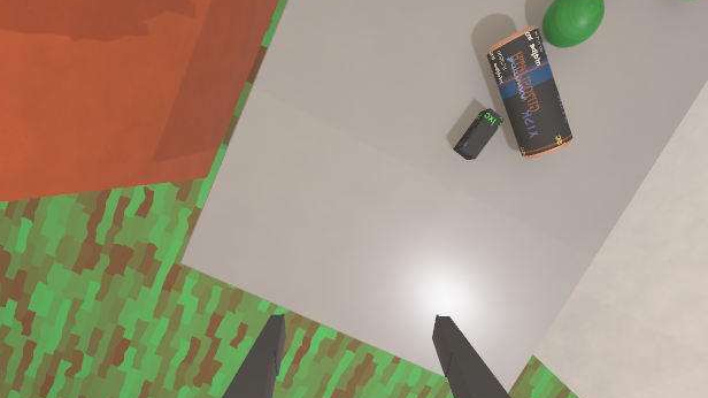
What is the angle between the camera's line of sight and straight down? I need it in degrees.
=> 7
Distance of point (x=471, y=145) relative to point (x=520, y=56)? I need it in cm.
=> 9.9
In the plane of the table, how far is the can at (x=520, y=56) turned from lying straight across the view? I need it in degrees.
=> 65
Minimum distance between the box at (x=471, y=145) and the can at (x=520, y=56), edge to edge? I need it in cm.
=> 0.8
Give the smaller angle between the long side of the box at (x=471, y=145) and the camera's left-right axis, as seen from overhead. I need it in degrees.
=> 55
